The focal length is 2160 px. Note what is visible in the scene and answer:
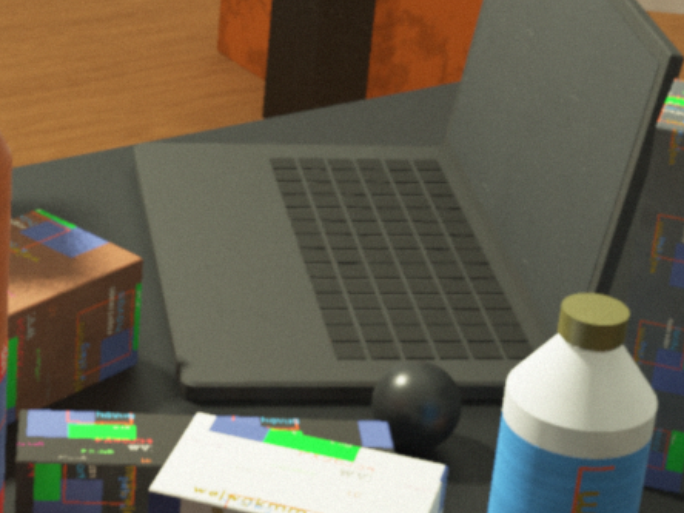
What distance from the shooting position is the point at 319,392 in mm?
1143

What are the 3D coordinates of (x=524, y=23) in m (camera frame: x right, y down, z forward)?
(0.110, -0.141, 1.311)

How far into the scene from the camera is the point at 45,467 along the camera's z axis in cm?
100.4

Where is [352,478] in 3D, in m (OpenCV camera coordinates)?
(0.004, 0.096, 0.937)

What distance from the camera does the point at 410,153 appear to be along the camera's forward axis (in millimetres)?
1426

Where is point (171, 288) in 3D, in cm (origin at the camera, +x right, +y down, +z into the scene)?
(-9.6, 1.8, 122.2)

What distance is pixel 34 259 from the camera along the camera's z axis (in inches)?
44.21

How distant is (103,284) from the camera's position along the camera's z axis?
1.118m

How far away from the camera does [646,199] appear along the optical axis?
40.87 inches

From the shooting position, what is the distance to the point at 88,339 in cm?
112.4

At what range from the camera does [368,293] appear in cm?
123.9

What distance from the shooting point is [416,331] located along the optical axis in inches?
47.27
